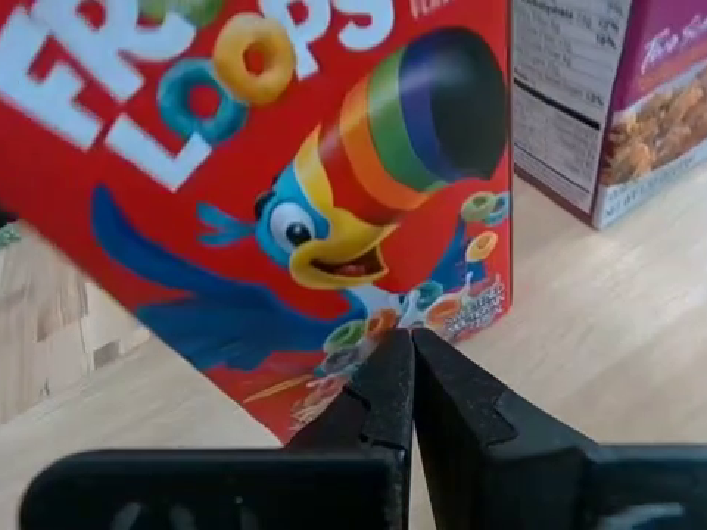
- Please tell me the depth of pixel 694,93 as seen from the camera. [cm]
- 11.8 centimeters
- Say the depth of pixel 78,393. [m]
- 0.155 meters
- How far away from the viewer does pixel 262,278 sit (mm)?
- 80 millimeters
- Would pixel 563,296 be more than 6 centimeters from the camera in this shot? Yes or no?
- yes
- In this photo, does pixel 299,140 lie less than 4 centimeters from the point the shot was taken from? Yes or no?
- no
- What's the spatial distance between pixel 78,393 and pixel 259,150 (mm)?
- 130 millimeters
